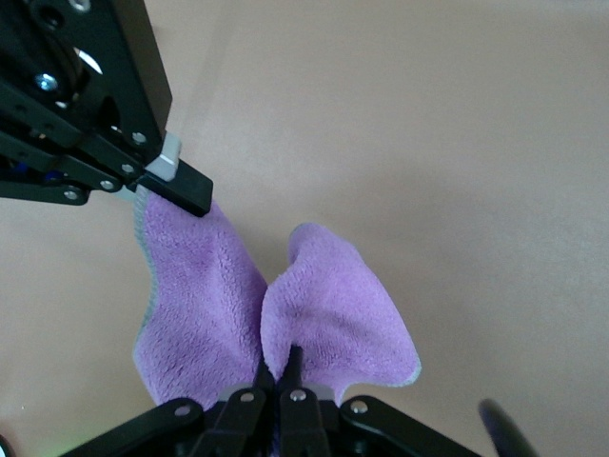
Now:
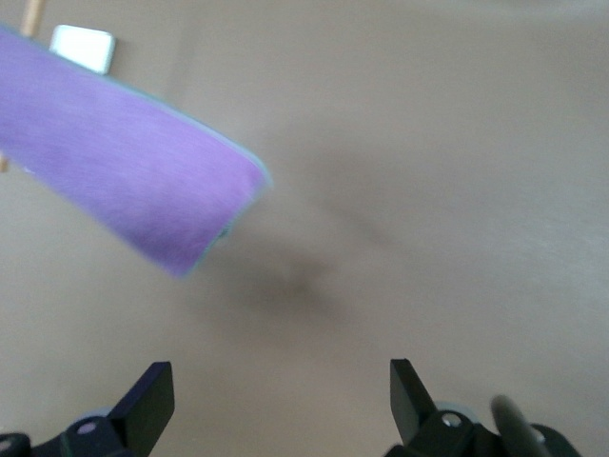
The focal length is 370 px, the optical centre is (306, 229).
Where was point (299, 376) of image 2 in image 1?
hidden
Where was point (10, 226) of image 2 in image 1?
[38, 208]
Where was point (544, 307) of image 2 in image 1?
[581, 308]
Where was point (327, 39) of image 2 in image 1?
[365, 29]
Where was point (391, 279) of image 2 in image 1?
[422, 274]
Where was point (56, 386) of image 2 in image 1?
[79, 368]
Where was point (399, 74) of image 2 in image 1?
[437, 67]
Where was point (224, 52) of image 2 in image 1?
[258, 40]
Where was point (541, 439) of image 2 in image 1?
on the gripper
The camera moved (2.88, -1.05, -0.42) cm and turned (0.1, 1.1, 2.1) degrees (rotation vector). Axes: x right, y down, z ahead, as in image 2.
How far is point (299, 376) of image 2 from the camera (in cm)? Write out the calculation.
Match in image 1: hidden, so can't triangulate
Depth ≈ 45.6 cm
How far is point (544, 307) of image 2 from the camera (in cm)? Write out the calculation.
Match in image 1: (581, 308)
Lens distortion: small
Corrected for the turn = (581, 308) rotated by (-0.1, -1.1, -2.1) degrees = (573, 298)
Parallax in x = 573 - 544 = 29 px
Pixels from centre = 573 - 306 = 267 px
Depth = (focal length * move right - pixels from centre * move ahead) / parallax = (370 * 2.88 - 267 * (-0.42)) / 29 = (1065.6 - (-112.14)) / 29 = 1177.74 / 29 = 40.6 cm
